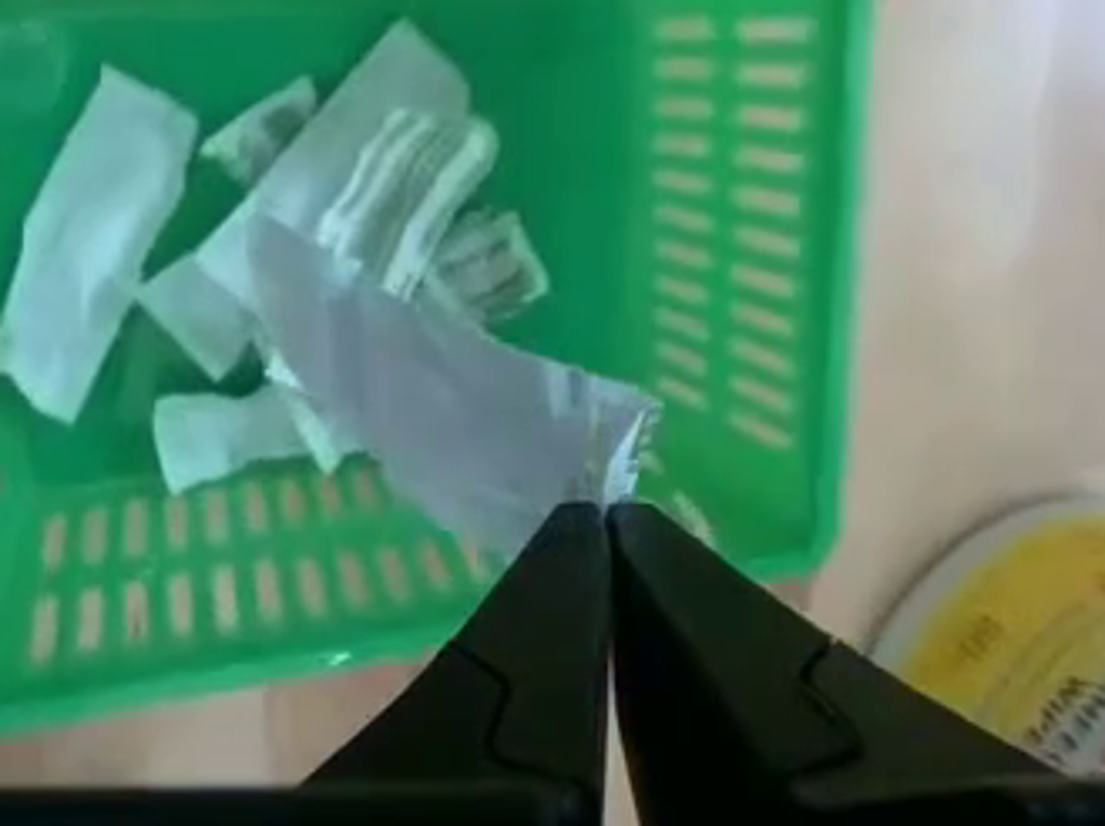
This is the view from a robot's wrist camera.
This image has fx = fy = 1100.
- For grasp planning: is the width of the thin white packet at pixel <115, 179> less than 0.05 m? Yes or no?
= yes
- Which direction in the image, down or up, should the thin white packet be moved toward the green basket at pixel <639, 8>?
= up
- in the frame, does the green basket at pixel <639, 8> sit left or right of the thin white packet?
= right
